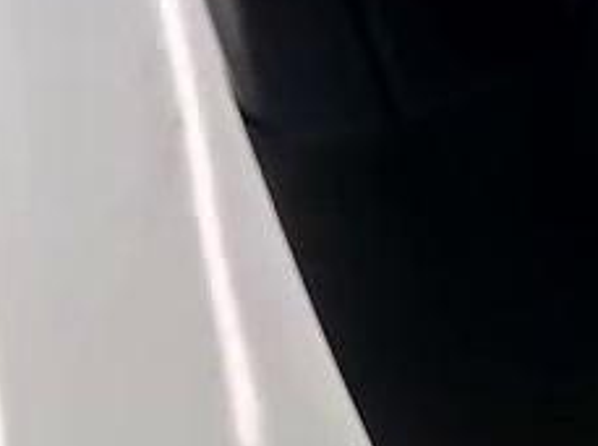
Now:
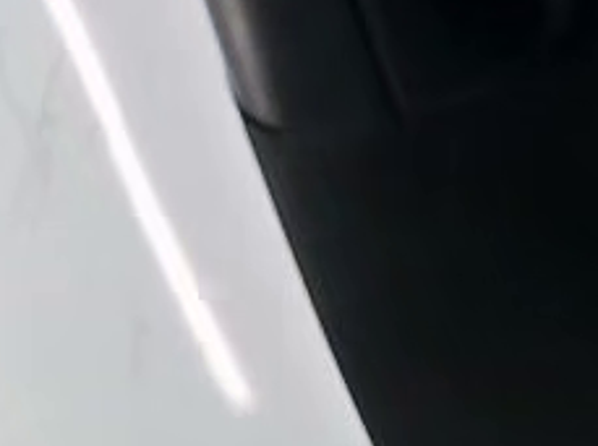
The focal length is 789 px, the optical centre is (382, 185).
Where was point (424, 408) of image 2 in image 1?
on the gripper
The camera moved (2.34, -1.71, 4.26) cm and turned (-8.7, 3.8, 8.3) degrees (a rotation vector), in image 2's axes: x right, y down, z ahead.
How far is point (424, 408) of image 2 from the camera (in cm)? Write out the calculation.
Same point in image 1: it moves with the camera, so can't triangulate
Depth by eye ≈ 6.0 cm
